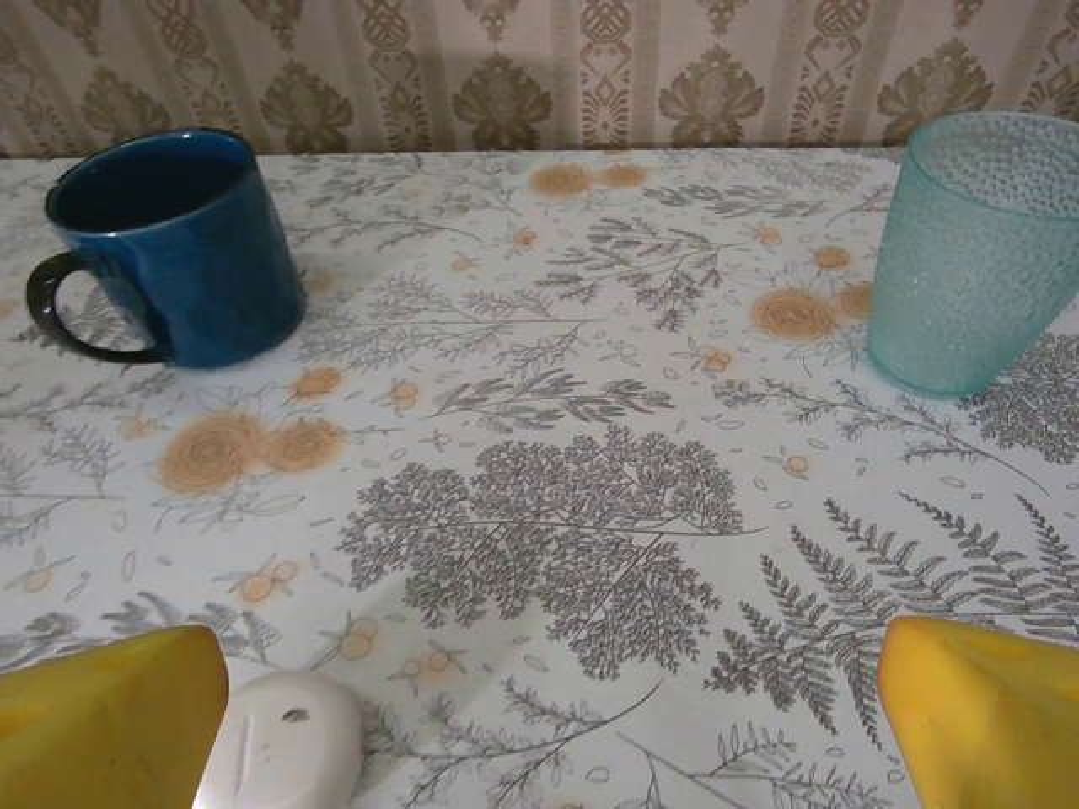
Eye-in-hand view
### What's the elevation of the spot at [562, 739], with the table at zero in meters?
Around 0.000 metres.

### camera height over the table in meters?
Around 0.222 metres.

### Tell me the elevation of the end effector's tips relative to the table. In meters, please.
Around 0.129 metres.

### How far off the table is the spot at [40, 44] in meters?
Around 0.073 metres.

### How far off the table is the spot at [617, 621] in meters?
Around 0.000 metres.

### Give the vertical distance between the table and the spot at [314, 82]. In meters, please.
Around 0.044 metres.

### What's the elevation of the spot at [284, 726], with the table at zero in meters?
Around 0.021 metres.

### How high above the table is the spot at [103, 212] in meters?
Around 0.066 metres.

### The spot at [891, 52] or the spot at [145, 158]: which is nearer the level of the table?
The spot at [891, 52].

